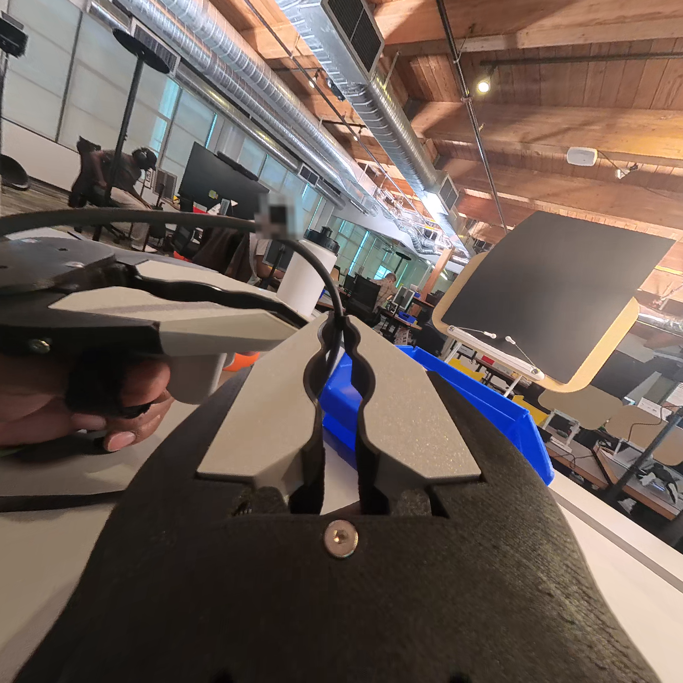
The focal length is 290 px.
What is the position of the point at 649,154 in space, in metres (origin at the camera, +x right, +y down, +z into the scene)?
(2.693, -1.637, 2.509)

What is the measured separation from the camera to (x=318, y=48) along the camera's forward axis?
243.9 cm

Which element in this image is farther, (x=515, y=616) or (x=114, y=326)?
(x=114, y=326)

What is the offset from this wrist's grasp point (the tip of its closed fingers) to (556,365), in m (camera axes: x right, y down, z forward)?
(0.420, 0.062, 0.407)

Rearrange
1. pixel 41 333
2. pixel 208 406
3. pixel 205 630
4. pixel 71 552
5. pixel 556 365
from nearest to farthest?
pixel 205 630 → pixel 208 406 → pixel 41 333 → pixel 71 552 → pixel 556 365

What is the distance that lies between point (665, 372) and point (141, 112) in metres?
7.31

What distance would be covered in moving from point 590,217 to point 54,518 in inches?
230.42

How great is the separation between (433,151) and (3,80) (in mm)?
5766

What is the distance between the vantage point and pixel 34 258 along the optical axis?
134 mm

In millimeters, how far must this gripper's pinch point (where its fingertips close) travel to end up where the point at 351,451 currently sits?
214

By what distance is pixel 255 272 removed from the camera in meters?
2.34

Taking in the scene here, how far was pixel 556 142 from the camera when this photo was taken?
2917 millimetres

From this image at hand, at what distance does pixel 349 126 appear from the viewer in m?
4.50

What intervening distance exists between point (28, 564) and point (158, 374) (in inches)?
3.90

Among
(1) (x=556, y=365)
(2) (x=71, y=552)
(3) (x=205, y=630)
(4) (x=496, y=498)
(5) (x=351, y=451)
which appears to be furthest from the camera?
(1) (x=556, y=365)

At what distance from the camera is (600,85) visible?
2.55m

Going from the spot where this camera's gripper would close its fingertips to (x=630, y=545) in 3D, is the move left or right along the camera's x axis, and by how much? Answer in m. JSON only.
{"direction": "right", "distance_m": 0.431}

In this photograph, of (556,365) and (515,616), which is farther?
(556,365)

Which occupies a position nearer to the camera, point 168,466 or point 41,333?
point 168,466

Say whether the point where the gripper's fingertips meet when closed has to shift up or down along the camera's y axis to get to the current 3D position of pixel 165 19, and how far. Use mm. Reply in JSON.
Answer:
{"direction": "up", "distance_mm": 4029}

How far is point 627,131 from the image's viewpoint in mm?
2605

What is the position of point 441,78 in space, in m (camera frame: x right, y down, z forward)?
(1.155, -3.038, 3.305)

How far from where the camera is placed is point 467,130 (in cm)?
342.7

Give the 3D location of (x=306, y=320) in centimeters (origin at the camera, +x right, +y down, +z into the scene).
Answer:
(-1.9, -1.1, 15.2)

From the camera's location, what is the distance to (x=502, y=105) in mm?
3250

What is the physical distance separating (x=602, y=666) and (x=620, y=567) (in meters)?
0.50

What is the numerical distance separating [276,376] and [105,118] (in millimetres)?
6900
